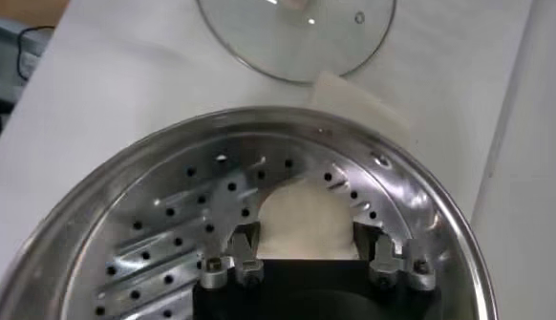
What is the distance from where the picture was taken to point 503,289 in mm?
426

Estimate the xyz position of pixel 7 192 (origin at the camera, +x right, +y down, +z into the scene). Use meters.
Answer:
(-0.294, 0.035, 0.352)

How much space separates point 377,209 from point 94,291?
235 millimetres

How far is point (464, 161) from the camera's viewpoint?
0.446 metres

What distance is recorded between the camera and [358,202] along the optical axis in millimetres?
265

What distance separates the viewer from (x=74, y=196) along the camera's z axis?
230mm

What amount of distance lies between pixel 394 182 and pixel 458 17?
1.162 feet

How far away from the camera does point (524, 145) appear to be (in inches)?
16.28

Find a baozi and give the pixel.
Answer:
(306, 218)

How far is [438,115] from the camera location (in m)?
0.442

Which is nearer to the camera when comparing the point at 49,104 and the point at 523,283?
the point at 49,104

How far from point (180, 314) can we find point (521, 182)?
437mm

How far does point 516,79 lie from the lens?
1.521 feet

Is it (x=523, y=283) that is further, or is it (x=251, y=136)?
(x=523, y=283)

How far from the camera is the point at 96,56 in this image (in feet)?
1.224

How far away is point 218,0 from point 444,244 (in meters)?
0.374

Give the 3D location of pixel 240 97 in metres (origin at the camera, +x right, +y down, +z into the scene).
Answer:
(-0.047, -0.078, 0.397)

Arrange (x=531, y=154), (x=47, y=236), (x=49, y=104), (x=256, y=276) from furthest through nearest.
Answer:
(x=531, y=154) > (x=49, y=104) > (x=47, y=236) > (x=256, y=276)
